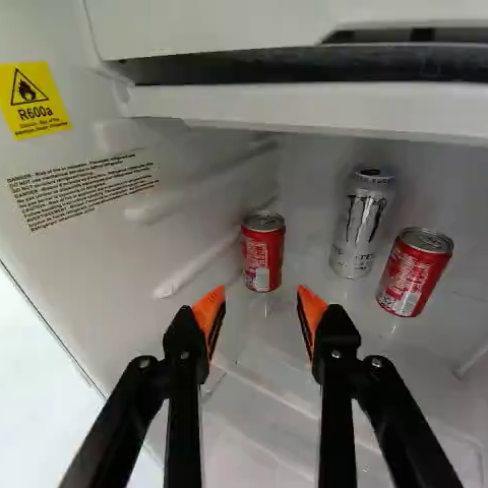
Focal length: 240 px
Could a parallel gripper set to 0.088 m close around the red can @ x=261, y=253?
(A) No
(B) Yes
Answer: (B) Yes
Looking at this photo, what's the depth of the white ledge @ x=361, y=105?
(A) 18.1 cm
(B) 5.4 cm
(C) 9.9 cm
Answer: (C) 9.9 cm
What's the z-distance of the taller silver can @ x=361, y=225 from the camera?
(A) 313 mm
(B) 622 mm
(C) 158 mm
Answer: (A) 313 mm
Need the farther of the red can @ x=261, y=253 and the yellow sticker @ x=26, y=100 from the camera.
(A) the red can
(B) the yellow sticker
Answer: (A) the red can
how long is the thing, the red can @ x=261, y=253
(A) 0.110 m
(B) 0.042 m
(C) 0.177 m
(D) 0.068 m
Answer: (A) 0.110 m
